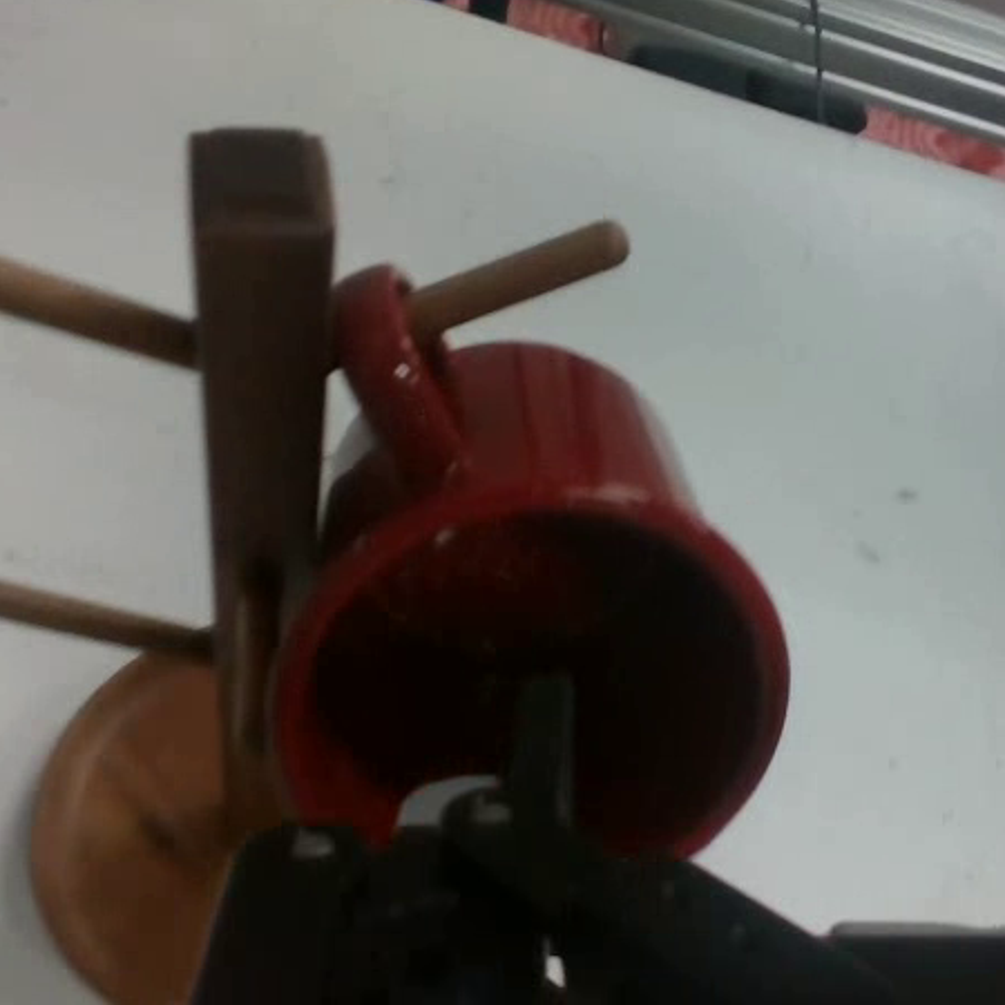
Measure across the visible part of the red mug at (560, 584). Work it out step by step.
Real span ≈ 9.1 cm
Edge pixels: (322, 546), (779, 619)
Span in pixels = √((779 − 322)² + (619 − 546)²) = 463 px
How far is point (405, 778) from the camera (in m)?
0.311
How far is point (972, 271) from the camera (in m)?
0.722
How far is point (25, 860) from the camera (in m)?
0.455
